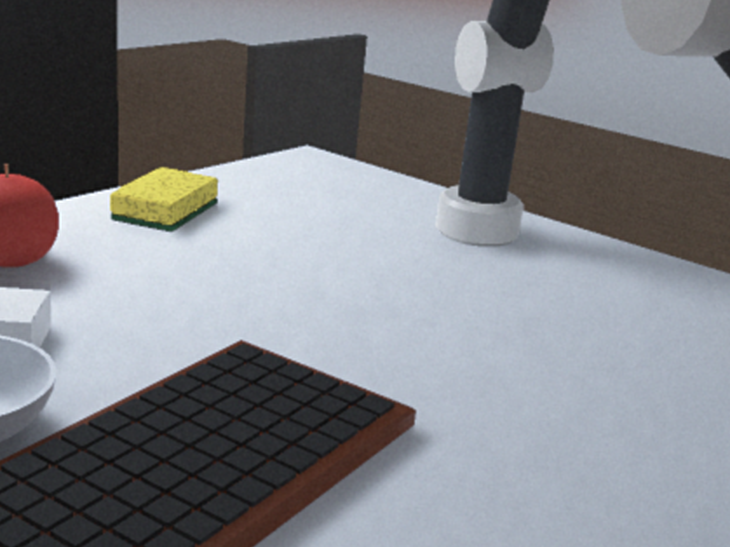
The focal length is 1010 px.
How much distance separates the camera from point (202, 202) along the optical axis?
35.13 inches

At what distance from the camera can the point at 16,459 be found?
482 millimetres

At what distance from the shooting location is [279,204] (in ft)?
3.082

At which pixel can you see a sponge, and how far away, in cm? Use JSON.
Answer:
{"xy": [164, 199], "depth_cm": 84.4}

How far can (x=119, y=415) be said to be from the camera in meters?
0.530

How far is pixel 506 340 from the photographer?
708 mm

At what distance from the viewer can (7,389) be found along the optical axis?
0.559 meters

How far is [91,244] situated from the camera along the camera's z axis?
80.1 centimetres

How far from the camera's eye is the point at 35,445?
500mm
